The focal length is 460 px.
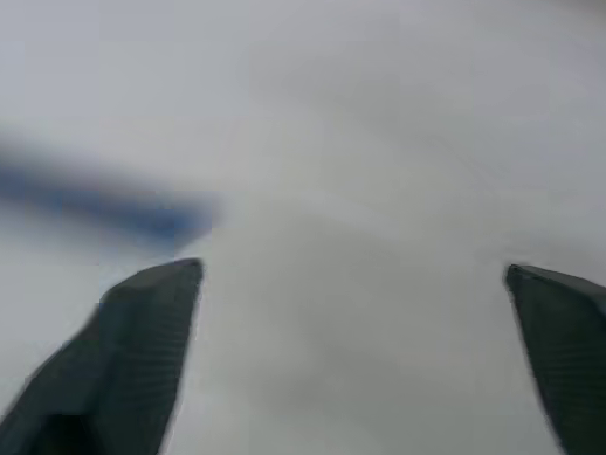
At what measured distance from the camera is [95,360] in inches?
2.46

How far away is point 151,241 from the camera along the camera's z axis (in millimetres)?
143

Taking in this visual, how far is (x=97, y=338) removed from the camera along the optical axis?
0.215 ft

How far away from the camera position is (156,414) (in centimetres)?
7.5

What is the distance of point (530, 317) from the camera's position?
0.090 meters

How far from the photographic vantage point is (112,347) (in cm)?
6.4

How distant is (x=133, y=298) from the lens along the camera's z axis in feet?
0.238

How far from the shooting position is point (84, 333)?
66mm

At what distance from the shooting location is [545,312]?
8.3 centimetres
